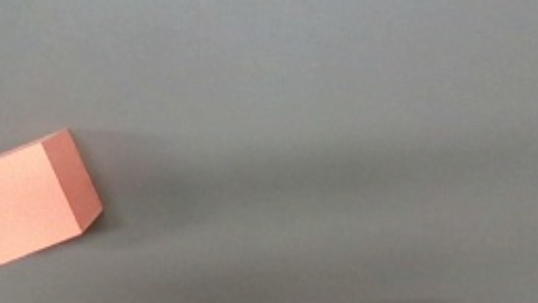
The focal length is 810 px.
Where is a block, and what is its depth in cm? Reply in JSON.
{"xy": [28, 197], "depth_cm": 47.7}
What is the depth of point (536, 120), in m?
0.530
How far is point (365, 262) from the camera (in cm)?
55.0
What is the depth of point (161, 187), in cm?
54.0
